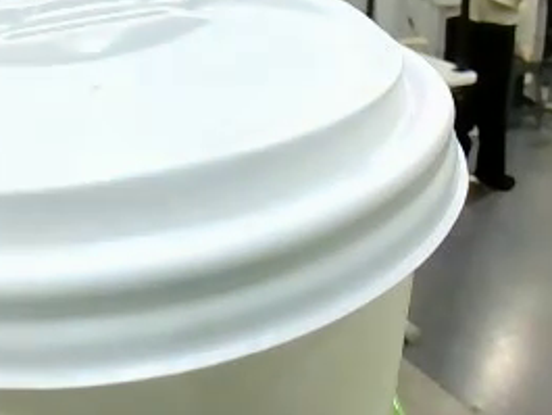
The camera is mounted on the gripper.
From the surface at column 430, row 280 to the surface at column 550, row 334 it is 0.6 meters.
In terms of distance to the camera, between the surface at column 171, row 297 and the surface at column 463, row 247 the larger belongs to the surface at column 463, row 247.
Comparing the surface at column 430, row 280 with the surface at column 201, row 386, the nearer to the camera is the surface at column 201, row 386.
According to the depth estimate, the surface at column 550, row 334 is 2.7 meters from the camera.
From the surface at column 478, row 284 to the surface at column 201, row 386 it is 3.0 meters.
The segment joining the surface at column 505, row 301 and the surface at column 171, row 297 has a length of 3.0 meters.
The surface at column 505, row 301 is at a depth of 2.9 meters.
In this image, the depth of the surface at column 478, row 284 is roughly 3.0 meters.
